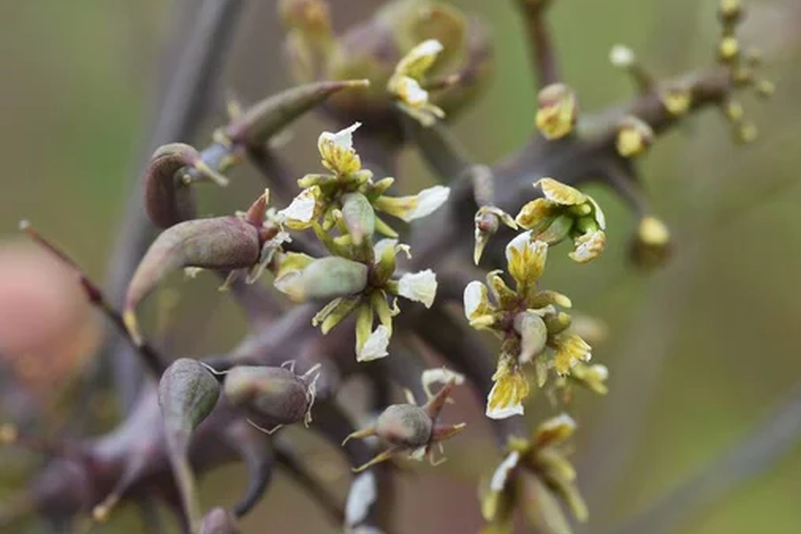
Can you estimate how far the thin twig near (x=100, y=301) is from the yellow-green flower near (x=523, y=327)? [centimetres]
A straight line from the yellow-green flower near (x=523, y=327) to the thin twig near (x=100, y=301) would be 5.6cm long.
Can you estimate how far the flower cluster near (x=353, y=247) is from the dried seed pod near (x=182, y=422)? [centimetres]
A straight line from the dried seed pod near (x=182, y=422) to the flower cluster near (x=353, y=247) would be 2.4cm long.
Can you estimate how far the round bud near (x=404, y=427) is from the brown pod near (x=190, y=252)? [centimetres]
A straight line from the brown pod near (x=190, y=252) to the round bud near (x=404, y=427) would be 2.8cm long.
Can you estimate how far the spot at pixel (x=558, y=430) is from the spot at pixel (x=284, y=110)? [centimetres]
A straight line from the spot at pixel (x=284, y=110) to the spot at pixel (x=558, y=430) would be 4.8cm long.
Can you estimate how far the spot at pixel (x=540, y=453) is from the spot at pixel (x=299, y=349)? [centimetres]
A straight line from the spot at pixel (x=299, y=349) to the spot at pixel (x=540, y=453) would be 3.1cm long.
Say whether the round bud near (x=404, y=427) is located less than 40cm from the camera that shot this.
Yes.
